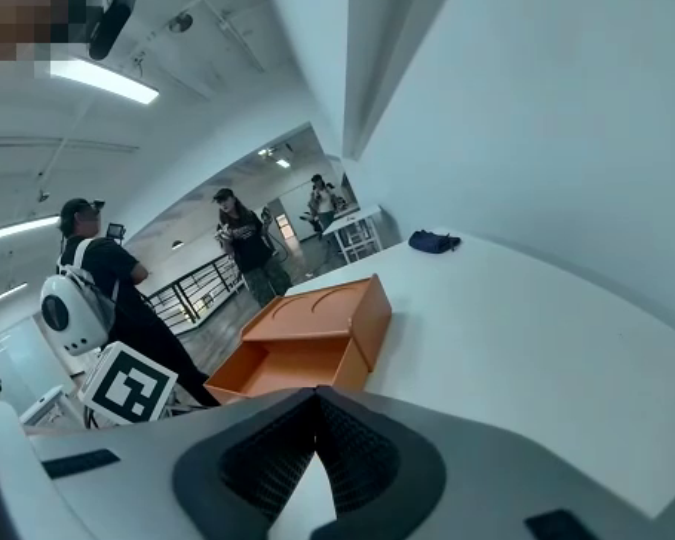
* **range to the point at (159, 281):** 465.2 centimetres
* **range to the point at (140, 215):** 293.6 centimetres
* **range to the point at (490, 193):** 59.4 centimetres
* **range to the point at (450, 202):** 88.4 centimetres
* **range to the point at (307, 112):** 258.9 centimetres
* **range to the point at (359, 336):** 27.8 centimetres
